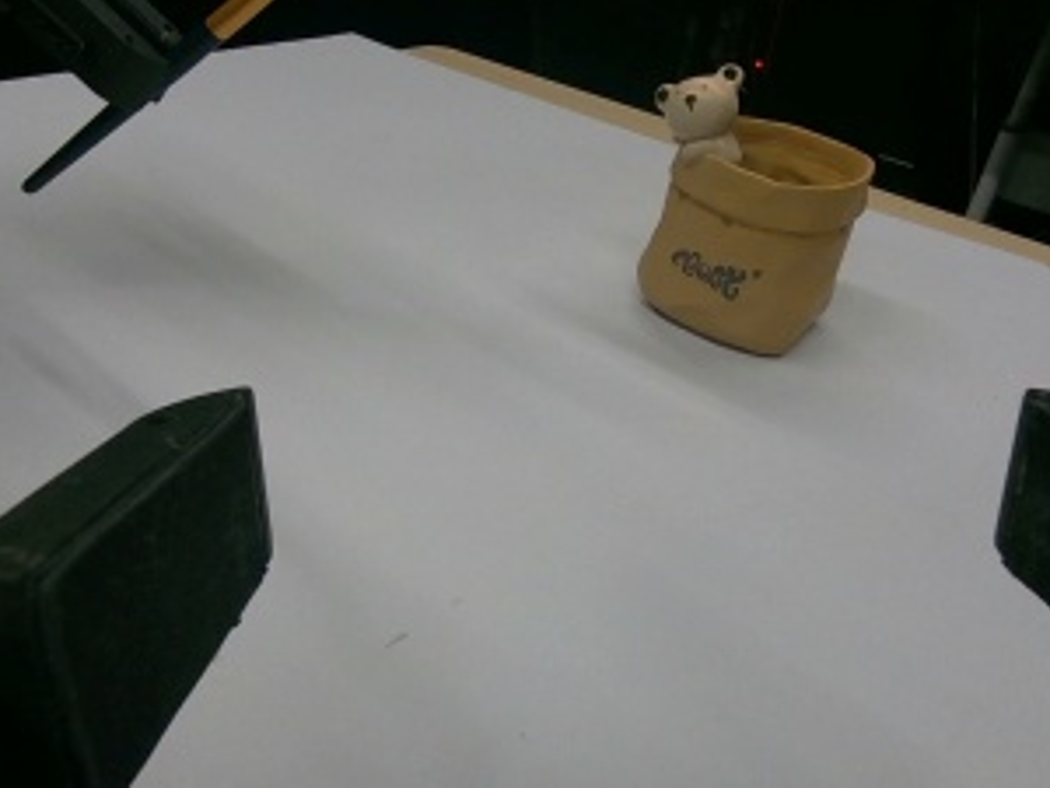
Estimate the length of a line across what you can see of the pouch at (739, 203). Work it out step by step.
True size ≈ 9.8 cm
Edge pixels: (691, 329), (770, 123)
Apparent size = sqrt((770 - 691)^2 + (329 - 123)^2) = 221 px
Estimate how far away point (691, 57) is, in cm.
178.8
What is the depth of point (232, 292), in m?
0.330
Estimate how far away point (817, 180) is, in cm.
32.4
